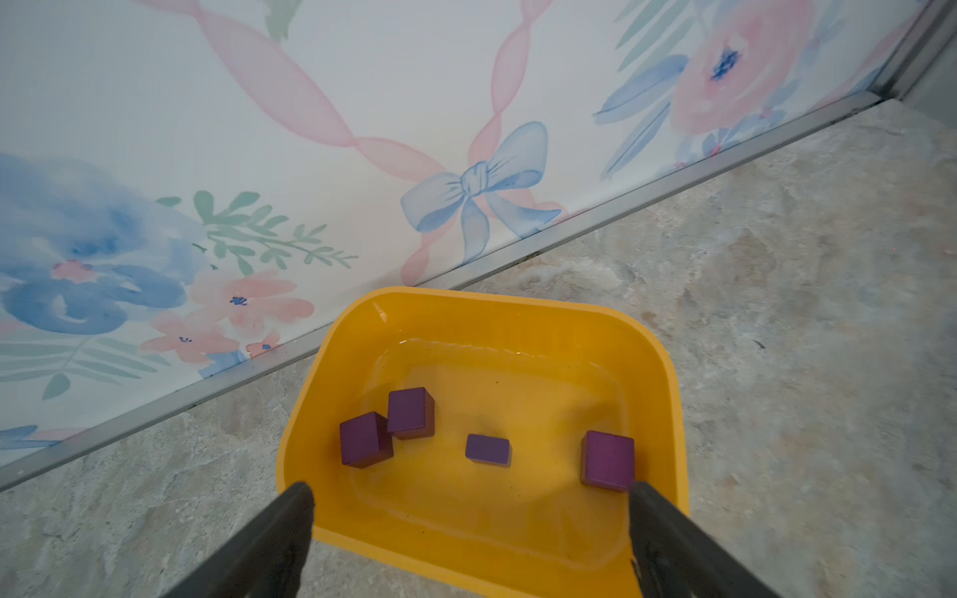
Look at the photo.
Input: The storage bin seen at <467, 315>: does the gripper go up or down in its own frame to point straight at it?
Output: Down.
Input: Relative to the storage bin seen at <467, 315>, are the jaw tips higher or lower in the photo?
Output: Lower.
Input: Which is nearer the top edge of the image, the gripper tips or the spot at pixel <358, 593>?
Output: The gripper tips.
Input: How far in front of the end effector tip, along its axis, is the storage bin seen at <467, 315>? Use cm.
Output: 17.1 cm.
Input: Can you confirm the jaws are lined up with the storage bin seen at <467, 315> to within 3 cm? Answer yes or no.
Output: No.
